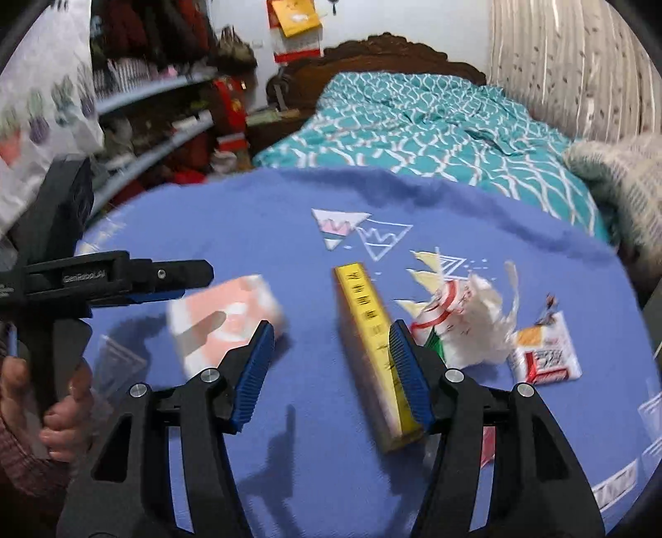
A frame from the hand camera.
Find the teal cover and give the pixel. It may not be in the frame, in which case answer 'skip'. (435, 124)
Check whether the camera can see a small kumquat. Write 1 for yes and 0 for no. 0
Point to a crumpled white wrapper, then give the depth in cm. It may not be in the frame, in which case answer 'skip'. (464, 323), 15.3 centimeters
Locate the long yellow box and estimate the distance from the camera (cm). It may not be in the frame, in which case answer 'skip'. (372, 348), 13.1 centimeters
